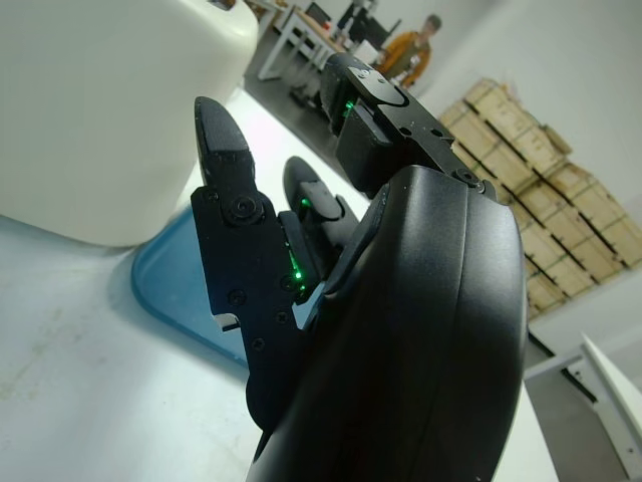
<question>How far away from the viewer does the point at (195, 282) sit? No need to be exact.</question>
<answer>244 mm</answer>
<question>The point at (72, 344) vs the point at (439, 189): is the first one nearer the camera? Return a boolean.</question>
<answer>False</answer>
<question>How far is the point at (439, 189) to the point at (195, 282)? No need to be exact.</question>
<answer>219 mm</answer>
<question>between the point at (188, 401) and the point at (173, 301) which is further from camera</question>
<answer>The point at (173, 301)</answer>
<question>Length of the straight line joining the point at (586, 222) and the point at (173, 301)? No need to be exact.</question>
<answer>3267 mm</answer>
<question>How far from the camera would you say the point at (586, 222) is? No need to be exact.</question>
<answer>2453 mm</answer>
